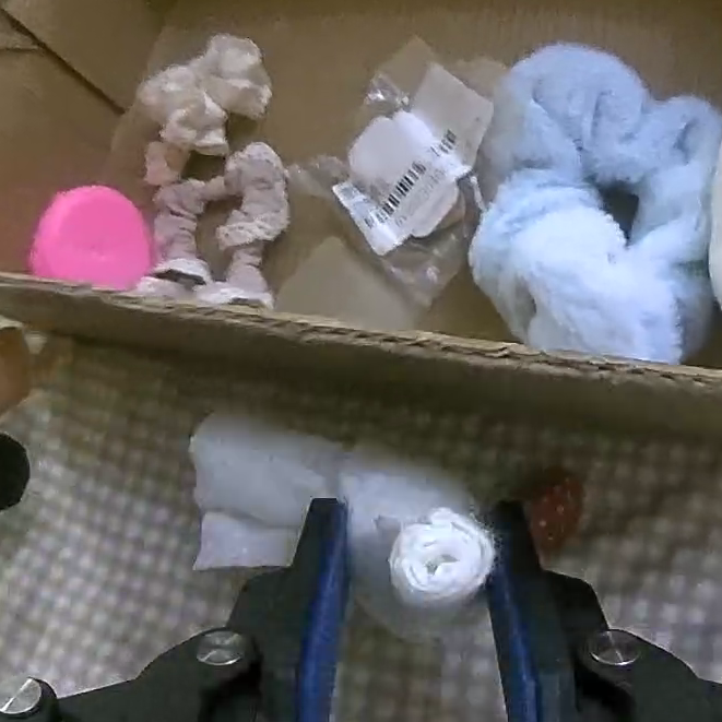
If the photo is flipped horizontally, on which side of the pink toy would the rolled white sock @ column 441, row 564 appear: right or left?
Answer: Left.
In the horizontal range covered by the blue fluffy scrunchie and the rolled white sock @ column 441, row 564, is the blue fluffy scrunchie at the right or left end?
Answer: Right.
Suppose a laser rangefinder on the camera measures both. Which reflection returns later, the pink toy or the rolled white sock @ column 441, row 564?
Answer: The pink toy.
Suppose the rolled white sock @ column 441, row 564 and the pink toy traded spots. Would the rolled white sock @ column 441, row 564 then be farther from the camera than the pink toy?
Answer: Yes.
Cropping steadily from the left border, which object starts losing pixels first: the blue fluffy scrunchie or the pink toy?
Answer: The pink toy.
